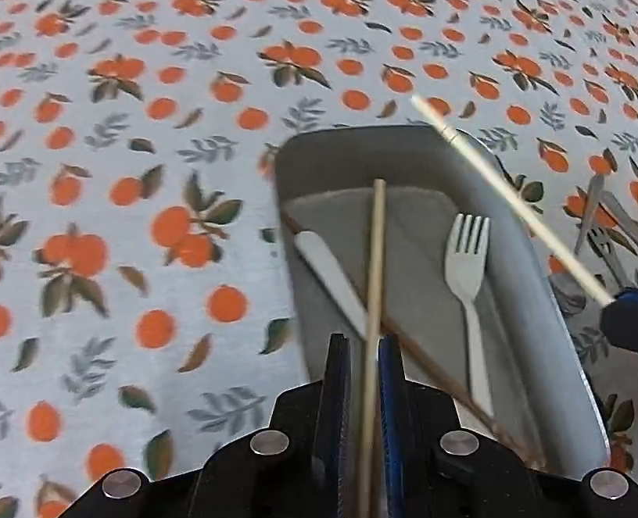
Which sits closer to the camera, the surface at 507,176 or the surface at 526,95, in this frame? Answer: The surface at 507,176.
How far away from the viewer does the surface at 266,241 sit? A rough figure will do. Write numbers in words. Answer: Two hundred seventy-two millimetres.
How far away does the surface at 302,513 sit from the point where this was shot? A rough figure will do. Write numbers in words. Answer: Seventy-one millimetres.
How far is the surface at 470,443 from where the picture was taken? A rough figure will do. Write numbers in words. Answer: Seventy-nine millimetres.
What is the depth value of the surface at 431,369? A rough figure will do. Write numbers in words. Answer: Two hundred thirty-nine millimetres.
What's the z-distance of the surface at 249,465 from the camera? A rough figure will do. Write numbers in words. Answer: Seventy-seven millimetres.
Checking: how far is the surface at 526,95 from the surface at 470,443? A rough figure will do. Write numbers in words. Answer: Three hundred sixty-four millimetres.
